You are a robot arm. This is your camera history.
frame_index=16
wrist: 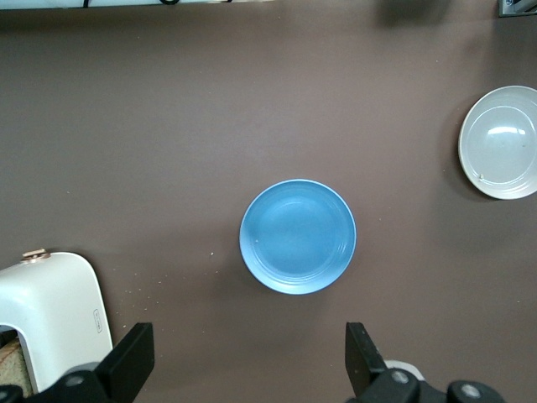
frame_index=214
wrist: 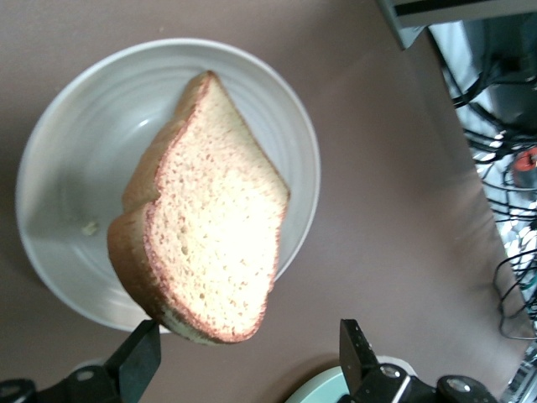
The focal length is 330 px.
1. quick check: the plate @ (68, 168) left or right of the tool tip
left
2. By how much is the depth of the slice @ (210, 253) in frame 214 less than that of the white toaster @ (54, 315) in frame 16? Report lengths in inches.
9.8 inches
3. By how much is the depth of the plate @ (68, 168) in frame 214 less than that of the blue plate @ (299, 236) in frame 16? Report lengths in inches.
15.1 inches
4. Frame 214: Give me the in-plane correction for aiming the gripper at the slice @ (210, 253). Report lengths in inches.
left 0.8 inches, up 1.4 inches
